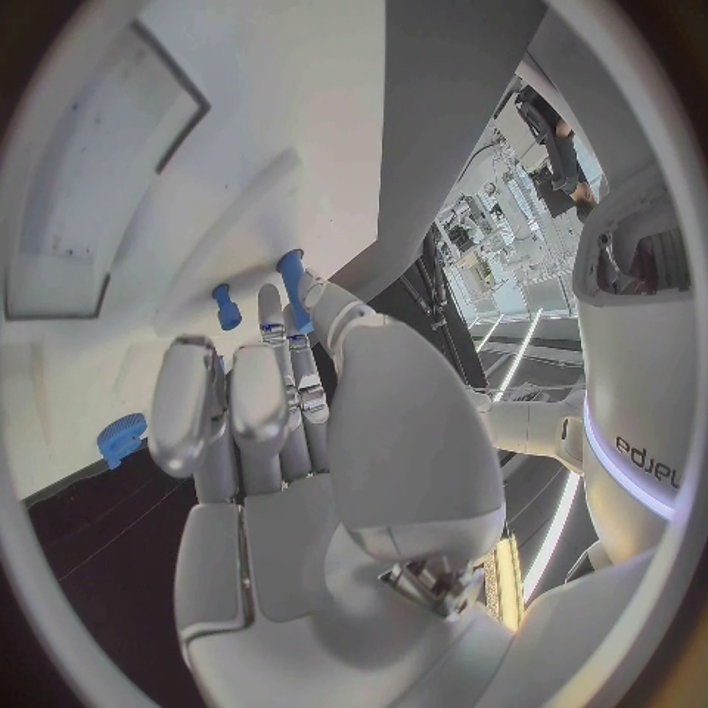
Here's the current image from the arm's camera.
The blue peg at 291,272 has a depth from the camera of 0.121 m.
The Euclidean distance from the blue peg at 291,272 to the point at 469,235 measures 3.627 m.
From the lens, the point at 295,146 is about 0.066 m away.
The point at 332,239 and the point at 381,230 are 0.081 m apart.
